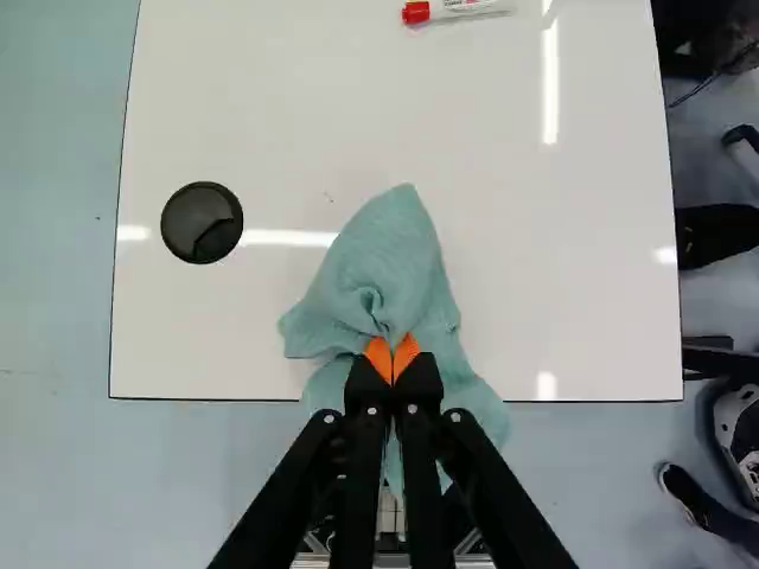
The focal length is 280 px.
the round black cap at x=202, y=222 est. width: 9 cm
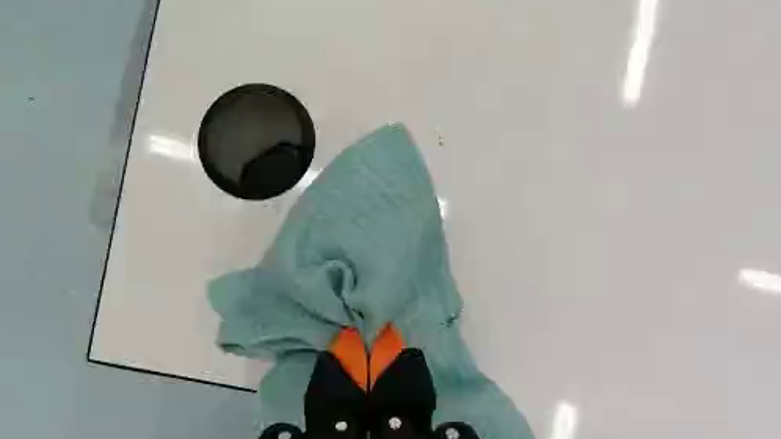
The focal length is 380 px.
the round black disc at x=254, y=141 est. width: 9 cm
